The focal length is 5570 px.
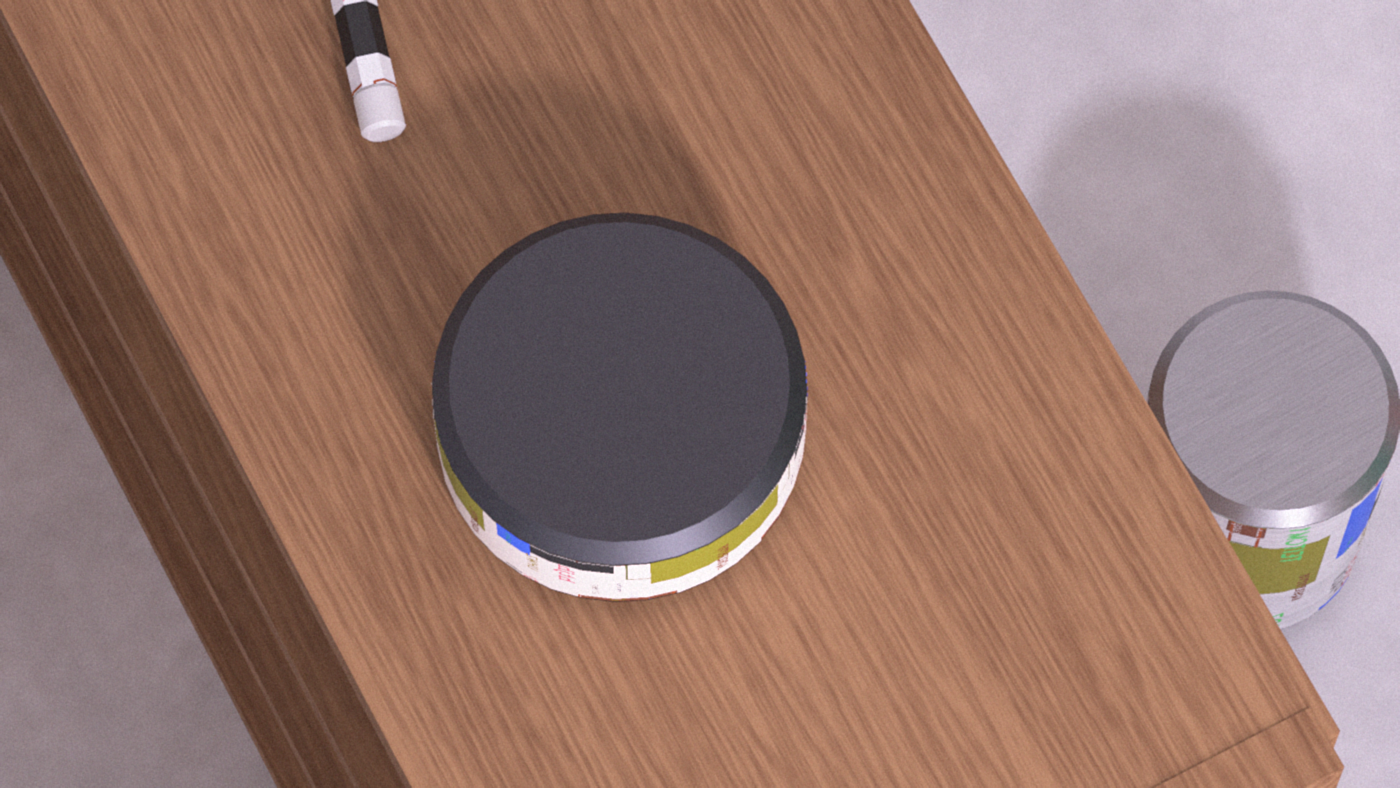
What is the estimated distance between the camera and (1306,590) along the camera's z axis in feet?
5.52

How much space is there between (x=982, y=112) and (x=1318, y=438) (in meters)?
0.21

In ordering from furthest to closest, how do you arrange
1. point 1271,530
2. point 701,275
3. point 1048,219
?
point 1048,219, point 1271,530, point 701,275

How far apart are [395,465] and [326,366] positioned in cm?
2.9

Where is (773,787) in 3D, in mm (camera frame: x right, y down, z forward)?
(17, 89, 1260)

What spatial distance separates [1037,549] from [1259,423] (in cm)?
35.6

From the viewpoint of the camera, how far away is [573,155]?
1313mm

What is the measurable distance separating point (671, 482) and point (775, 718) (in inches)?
2.42

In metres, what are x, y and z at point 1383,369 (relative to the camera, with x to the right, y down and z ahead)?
(0.200, -0.007, 1.630)

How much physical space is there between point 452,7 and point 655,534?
156 millimetres

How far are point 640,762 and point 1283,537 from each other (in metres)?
0.41

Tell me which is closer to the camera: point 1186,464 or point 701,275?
point 701,275

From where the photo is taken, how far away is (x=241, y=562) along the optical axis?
55.96 inches

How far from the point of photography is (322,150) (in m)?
1.31

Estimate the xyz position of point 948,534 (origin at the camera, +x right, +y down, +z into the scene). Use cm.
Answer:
(5.7, 3.2, 128.0)

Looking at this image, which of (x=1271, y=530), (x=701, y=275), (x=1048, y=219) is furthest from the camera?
(x=1048, y=219)

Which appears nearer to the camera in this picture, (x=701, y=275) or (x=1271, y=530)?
(x=701, y=275)

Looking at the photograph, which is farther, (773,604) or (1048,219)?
(1048,219)

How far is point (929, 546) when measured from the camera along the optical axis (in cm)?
127.9

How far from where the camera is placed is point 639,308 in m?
1.26

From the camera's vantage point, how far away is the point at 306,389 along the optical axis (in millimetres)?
1293

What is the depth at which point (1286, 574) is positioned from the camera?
165.9 cm

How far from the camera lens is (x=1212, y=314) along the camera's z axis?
1.64m
